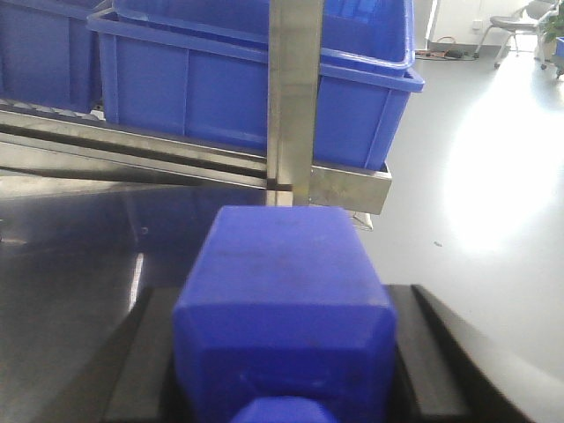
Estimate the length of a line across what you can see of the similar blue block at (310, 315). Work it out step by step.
True span ≈ 3.9 cm
Edge pixels: (174, 315), (395, 315)
Apparent span = 395 − 174 = 221 px
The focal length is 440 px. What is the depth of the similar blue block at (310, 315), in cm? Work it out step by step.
Distance from the camera = focal length × true span ÷ apparent span = 440 × 3.9 ÷ 221 = 7.8 cm
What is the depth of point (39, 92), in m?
0.684
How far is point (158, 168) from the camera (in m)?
0.633
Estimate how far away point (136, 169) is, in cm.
63.1
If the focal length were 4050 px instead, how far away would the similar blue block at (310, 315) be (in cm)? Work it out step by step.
Distance from the camera = focal length × true span ÷ apparent span = 4050 × 3.9 ÷ 221 = 71.5 cm
